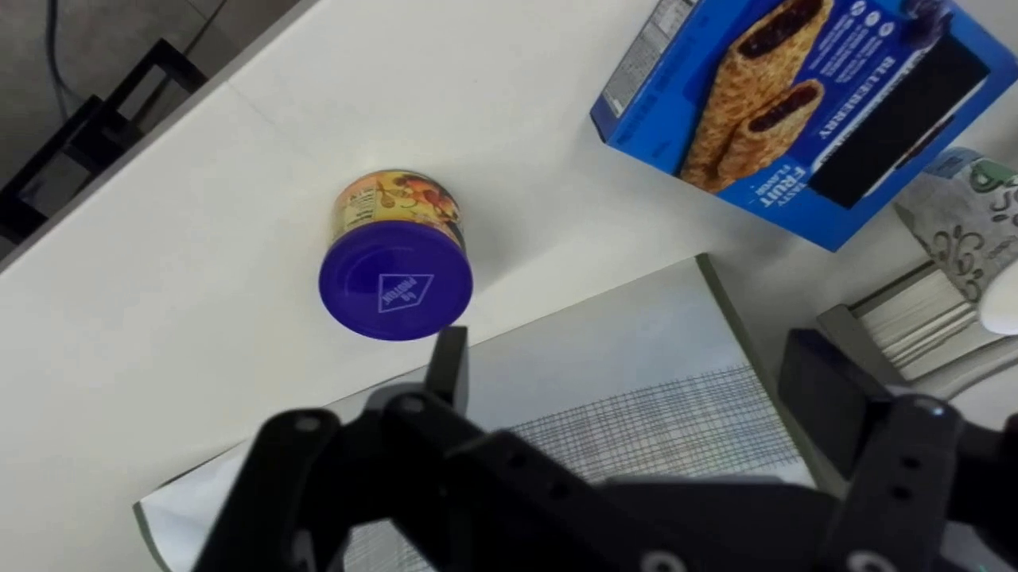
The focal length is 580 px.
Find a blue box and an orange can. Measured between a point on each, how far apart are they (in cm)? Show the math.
Blue box: at (795, 118), depth ≈ 31.5 cm
Orange can: at (397, 238), depth ≈ 31.7 cm
Gap in the image plane ≈ 22.5 cm
Depth gap = 31.7 - 31.5 = 0.2 cm
Total distance = √(gap in the image plane² + depth gap²) = √(22.5² + 0.2²) = 22.5 cm
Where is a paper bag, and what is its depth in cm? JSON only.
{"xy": [604, 357], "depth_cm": 40.1}
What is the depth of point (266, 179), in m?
0.349
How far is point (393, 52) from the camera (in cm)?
30.9
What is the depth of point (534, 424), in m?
0.384
